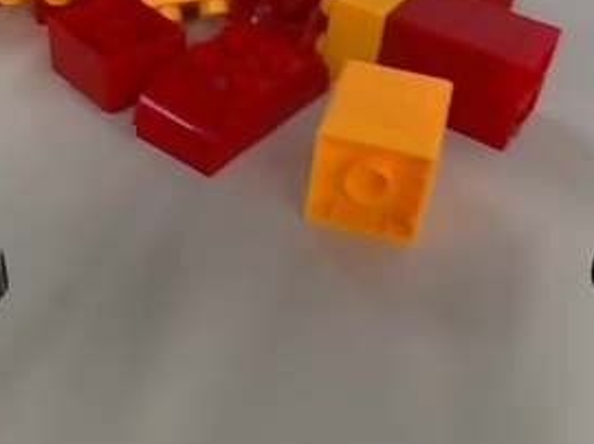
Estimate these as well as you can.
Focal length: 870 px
camera range to the spot at <339, 374> ... 19.7 cm
deeper object, the spot at <449, 291> vs the spot at <42, 42> ... the spot at <42, 42>
depth reading for the spot at <36, 150> ... 24.6 cm
the spot at <353, 150> observed depth ... 21.9 cm
less depth (the spot at <262, 80> vs the spot at <124, 385>) ... the spot at <124, 385>
distance from the spot at <262, 80> to the spot at <124, 385> ... 10.6 cm
the spot at <36, 150> / the spot at <339, 374> distance ... 11.2 cm
